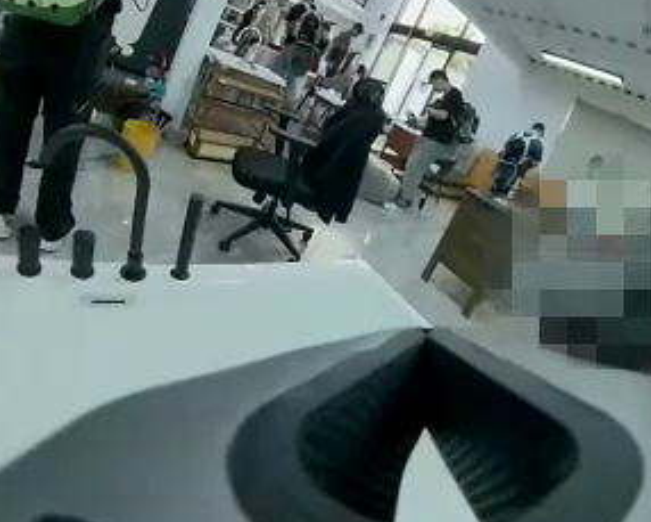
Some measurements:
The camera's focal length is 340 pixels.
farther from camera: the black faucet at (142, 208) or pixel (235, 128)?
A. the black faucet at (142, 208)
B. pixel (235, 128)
B

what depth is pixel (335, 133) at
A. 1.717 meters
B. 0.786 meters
A

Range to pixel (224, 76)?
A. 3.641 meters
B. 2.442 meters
B

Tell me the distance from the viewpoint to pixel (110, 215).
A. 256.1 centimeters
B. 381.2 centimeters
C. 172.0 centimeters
C

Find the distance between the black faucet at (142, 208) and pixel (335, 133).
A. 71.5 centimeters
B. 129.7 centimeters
B

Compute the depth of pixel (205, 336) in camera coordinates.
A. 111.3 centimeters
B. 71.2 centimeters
B

